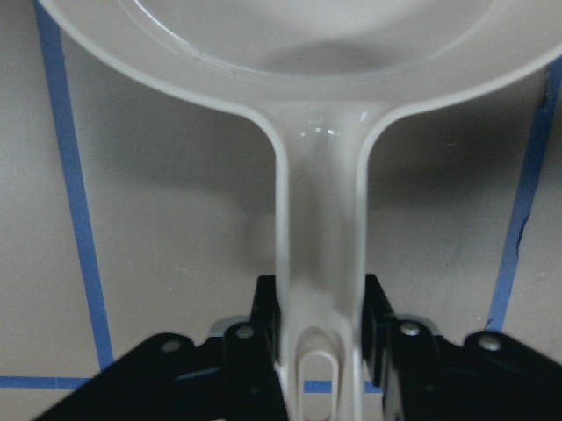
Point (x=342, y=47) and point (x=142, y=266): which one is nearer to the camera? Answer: Point (x=342, y=47)
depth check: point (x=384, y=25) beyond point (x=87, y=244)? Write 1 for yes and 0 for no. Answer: 0
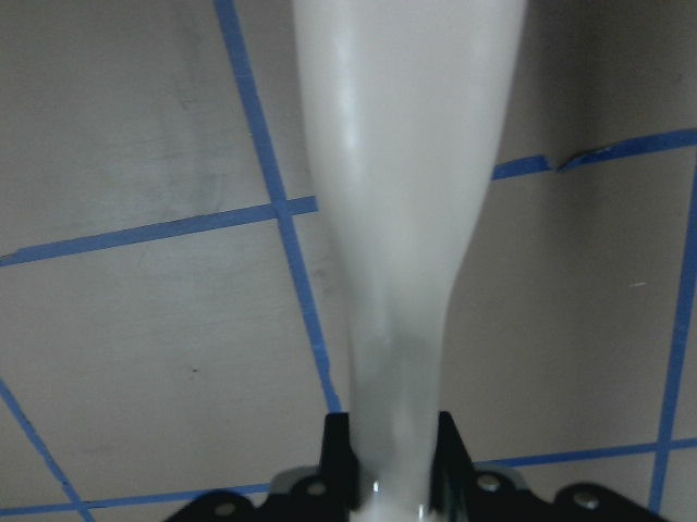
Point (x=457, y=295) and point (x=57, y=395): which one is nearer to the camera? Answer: Point (x=457, y=295)
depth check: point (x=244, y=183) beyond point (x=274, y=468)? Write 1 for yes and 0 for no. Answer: 0
